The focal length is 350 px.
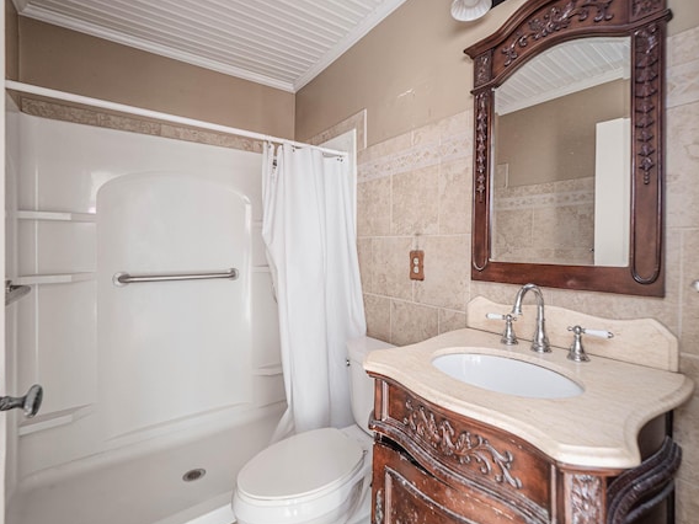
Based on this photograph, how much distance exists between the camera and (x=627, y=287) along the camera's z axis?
912 millimetres

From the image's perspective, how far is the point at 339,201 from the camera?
6.26ft

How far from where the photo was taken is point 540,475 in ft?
1.96

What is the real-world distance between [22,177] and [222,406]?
1.61 metres

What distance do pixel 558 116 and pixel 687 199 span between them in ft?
1.44

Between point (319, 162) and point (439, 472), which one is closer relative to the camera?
point (439, 472)

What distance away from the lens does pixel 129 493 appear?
1.74m

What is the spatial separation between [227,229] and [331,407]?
4.16 feet

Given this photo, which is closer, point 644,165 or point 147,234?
point 644,165

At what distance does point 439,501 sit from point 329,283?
121 cm

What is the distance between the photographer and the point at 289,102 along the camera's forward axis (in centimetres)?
260

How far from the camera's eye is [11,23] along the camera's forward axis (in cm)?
169

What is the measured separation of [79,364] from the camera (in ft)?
6.25

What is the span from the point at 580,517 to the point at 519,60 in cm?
125

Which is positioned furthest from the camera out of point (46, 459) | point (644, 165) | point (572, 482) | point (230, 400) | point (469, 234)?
point (230, 400)

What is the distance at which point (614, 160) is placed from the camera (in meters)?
0.94

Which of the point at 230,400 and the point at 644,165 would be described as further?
the point at 230,400

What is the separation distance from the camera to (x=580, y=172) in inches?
40.3

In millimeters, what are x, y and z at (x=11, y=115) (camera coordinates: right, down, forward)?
(-1415, -622, 1545)

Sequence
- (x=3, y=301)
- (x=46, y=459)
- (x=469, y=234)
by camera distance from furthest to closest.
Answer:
(x=46, y=459), (x=469, y=234), (x=3, y=301)

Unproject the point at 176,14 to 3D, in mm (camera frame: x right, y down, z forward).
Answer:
(-893, -1293, 1851)

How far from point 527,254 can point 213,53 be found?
2.18m

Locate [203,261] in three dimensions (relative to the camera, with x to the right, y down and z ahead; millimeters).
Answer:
(-896, -7, 2238)
